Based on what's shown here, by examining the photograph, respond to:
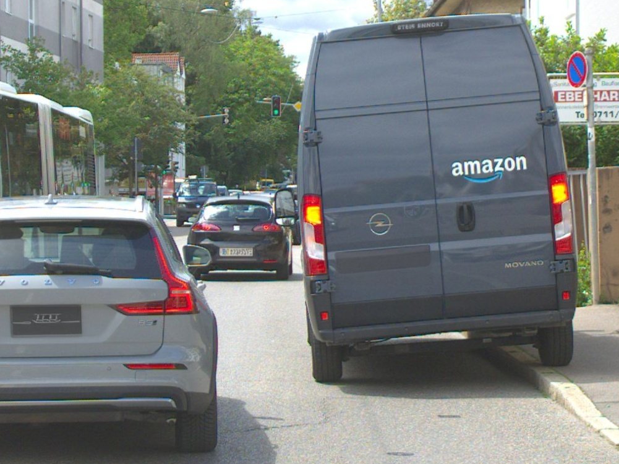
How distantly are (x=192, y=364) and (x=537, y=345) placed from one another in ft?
20.0

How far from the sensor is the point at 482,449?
12.6 meters

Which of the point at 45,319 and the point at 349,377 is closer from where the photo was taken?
the point at 45,319

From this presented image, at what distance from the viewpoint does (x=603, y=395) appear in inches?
584

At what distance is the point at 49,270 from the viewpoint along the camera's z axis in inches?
511

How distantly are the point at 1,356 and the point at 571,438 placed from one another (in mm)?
4026

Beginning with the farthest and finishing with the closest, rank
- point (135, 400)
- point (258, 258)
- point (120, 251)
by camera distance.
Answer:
point (258, 258), point (120, 251), point (135, 400)

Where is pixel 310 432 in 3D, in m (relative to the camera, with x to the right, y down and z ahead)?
(0.00, 1.26, 13.35)

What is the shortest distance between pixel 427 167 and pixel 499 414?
2199 millimetres

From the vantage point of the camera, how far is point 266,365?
60.2 ft

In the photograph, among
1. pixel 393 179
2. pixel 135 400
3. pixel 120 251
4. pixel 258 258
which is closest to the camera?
pixel 135 400

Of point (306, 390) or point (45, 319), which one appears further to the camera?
point (306, 390)

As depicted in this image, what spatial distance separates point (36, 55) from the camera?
69390 millimetres

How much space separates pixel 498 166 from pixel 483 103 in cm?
49

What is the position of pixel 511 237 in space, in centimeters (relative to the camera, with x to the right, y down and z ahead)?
(150, 4, 1580)

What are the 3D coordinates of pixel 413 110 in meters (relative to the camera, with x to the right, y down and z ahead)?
(0.77, -0.90, 15.81)

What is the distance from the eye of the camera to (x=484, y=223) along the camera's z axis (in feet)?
51.6

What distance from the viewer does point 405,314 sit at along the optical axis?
15.7 meters

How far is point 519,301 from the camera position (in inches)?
623

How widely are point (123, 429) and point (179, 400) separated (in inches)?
18.7

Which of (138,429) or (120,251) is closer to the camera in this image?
(138,429)

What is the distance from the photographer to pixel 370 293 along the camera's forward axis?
15.8 meters

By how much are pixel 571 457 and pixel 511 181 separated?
12.9ft
